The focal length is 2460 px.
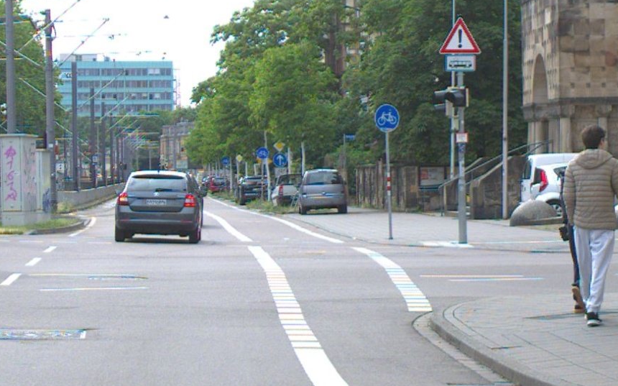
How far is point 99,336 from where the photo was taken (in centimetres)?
2239

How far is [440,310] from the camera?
2622 cm

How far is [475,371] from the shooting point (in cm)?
1964

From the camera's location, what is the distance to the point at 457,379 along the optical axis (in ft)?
61.7

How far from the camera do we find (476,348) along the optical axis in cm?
2168

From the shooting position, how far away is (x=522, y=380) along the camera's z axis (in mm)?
18823

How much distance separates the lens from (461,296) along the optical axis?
28.6 m

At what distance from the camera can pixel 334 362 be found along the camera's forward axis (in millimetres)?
20210
